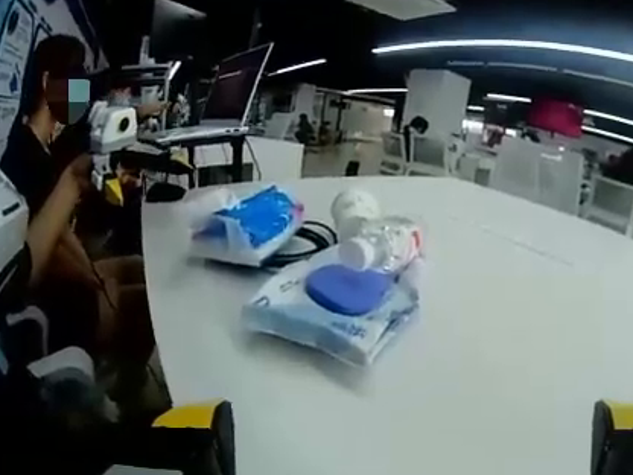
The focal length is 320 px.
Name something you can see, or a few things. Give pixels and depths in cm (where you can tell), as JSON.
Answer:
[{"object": "blue-and-white pack", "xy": [245, 223], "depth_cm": 35.3}, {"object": "dark cable", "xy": [299, 248]}, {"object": "blue disc", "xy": [335, 306], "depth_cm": 26.3}, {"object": "long white tabletop", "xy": [530, 349], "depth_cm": 23.4}, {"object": "plastic bottle", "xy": [378, 245], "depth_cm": 32.0}]

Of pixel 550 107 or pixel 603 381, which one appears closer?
pixel 603 381

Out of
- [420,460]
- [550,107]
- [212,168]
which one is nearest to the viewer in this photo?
[420,460]

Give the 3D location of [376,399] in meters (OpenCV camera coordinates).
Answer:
(0.036, 0.109, 0.196)

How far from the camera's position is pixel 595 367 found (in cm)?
19.5

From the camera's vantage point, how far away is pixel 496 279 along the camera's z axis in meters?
0.373

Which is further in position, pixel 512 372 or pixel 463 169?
pixel 463 169

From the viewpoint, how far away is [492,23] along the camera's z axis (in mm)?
2875

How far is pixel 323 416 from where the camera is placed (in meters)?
0.183

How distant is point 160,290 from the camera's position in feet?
1.061

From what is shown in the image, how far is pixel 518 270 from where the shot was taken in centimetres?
40.0

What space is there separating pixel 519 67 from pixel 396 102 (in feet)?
6.795

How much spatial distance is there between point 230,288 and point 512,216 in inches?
28.31

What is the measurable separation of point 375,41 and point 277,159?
3381 mm

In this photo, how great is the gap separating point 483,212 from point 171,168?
2.358ft

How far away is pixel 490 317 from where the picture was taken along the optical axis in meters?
0.288

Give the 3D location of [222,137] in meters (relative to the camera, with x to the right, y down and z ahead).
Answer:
(-0.267, -0.267, 0.829)

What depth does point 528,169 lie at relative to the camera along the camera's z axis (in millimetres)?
1349
